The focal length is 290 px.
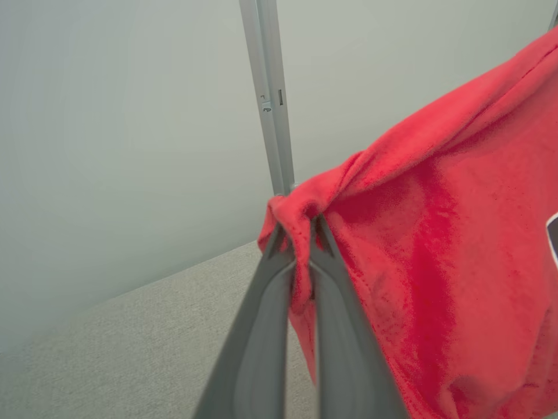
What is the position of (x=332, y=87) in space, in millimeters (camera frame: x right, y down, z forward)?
(113, -253, 578)

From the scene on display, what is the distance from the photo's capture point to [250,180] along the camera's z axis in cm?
60.0

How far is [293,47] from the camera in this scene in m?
0.513

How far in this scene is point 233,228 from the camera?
2.094 ft

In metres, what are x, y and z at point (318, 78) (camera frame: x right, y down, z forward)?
(0.081, -0.262, 0.559)

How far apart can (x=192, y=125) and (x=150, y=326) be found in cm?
32.7

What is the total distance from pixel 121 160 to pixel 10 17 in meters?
0.225

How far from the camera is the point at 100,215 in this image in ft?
1.677

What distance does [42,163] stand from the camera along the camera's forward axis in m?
0.442

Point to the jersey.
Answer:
(472, 261)

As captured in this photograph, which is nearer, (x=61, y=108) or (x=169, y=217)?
(x=61, y=108)

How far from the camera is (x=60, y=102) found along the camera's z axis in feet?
1.348

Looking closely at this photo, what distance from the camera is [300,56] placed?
0.525 meters

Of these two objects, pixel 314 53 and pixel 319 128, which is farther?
pixel 319 128

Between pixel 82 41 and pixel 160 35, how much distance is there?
0.102 meters

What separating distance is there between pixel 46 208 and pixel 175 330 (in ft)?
1.018

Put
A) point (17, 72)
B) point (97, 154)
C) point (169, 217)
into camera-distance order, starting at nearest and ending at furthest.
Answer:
1. point (17, 72)
2. point (97, 154)
3. point (169, 217)

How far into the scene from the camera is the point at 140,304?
1.326 feet

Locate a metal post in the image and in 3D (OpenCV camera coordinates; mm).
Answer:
(269,99), at (-17, -211, 543)
